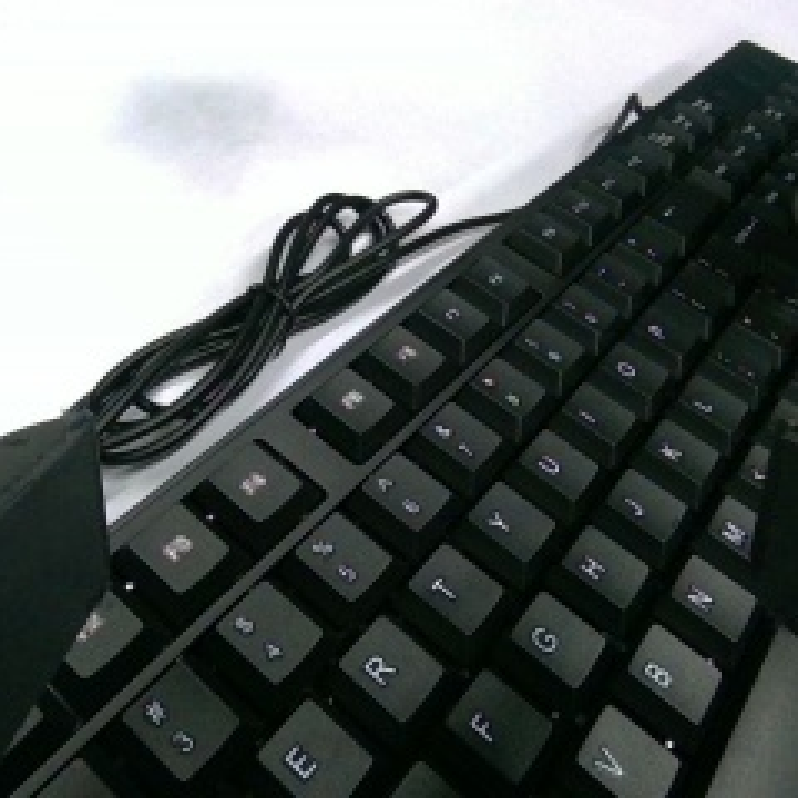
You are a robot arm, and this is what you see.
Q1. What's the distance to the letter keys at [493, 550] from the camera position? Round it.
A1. The letter keys at [493, 550] sits about 14cm away.

